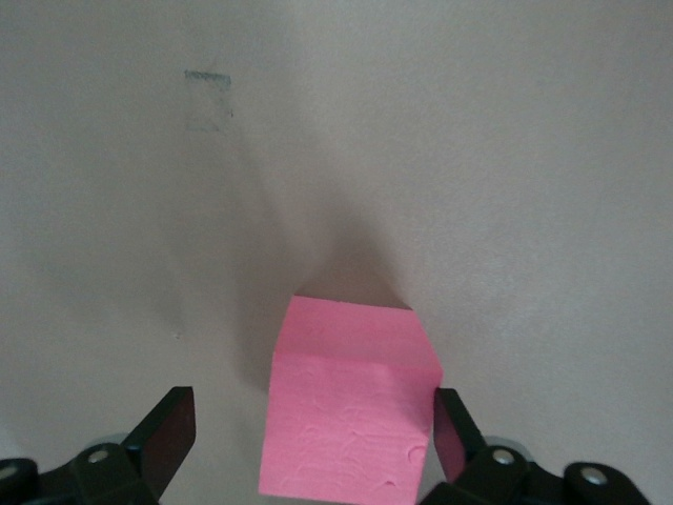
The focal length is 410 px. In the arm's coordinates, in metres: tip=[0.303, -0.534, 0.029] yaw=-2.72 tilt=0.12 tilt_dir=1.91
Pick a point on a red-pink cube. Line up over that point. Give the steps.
Red-pink cube: pixel (355, 372)
Where the gripper would land: (314, 411)
Error right in the image ≈ 0.016 m
Error up in the image ≈ 0.024 m
Image right, in the arm's axes = (cos(yaw), sin(yaw)) = (cos(-2.72), sin(-2.72)) = (-0.912, -0.409)
Image up, in the arm's axes = (-sin(yaw), cos(yaw)) = (0.409, -0.912)
Move = error right × image right + error up × image up = 0.016 × (-0.912, -0.409) + 0.024 × (0.409, -0.912) = (-0.005, -0.028) m
Target = tip + move = (0.303, -0.534) + (-0.005, -0.028) = (0.298, -0.562) m
Distance to move = √((-0.005)² + (-0.028)²) = 0.028 m
Lined up before the move (within 0.02 m)? 0.028 ≥ 0.02, so no
